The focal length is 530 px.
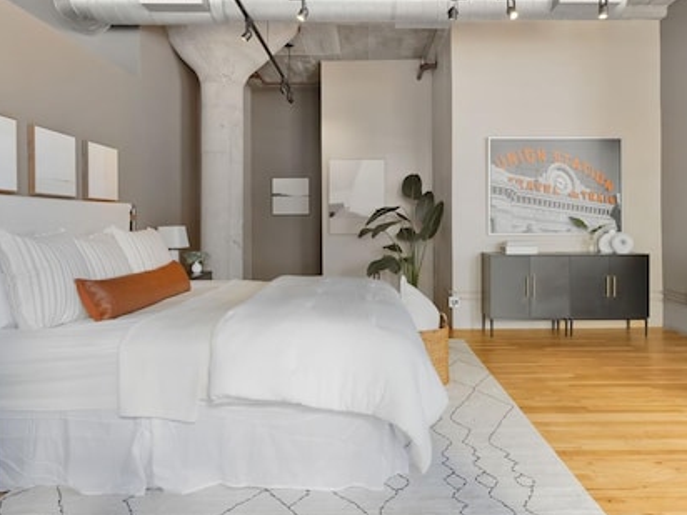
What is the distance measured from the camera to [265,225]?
811 cm

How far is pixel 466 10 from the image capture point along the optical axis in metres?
4.29

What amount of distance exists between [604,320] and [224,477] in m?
4.42

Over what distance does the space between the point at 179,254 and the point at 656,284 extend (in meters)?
4.91

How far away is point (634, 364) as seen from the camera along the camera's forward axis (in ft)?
13.7

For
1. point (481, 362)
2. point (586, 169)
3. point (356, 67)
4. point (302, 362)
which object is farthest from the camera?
point (356, 67)

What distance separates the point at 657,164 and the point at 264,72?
519 centimetres

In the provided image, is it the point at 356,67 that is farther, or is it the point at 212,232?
the point at 356,67

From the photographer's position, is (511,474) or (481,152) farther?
(481,152)

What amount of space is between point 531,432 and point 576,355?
1.87 m

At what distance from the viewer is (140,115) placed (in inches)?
192

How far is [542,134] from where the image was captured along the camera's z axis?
553 centimetres

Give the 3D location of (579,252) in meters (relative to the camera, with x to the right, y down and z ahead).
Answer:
(2.45, -0.05, 5.41)

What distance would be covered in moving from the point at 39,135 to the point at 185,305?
1500 millimetres

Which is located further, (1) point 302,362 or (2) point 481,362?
(2) point 481,362

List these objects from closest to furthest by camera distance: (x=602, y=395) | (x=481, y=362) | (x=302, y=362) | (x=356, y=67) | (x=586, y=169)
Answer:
(x=302, y=362) < (x=602, y=395) < (x=481, y=362) < (x=586, y=169) < (x=356, y=67)

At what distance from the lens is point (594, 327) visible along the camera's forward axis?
5513 mm

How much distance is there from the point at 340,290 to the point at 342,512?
56.5 inches

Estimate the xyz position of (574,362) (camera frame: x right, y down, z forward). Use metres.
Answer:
(1.87, 0.85, 4.25)

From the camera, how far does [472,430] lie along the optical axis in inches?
115

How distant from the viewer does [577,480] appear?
7.60ft

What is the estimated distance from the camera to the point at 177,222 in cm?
581

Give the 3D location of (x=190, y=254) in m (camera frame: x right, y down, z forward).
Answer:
(-1.48, -0.04, 5.27)
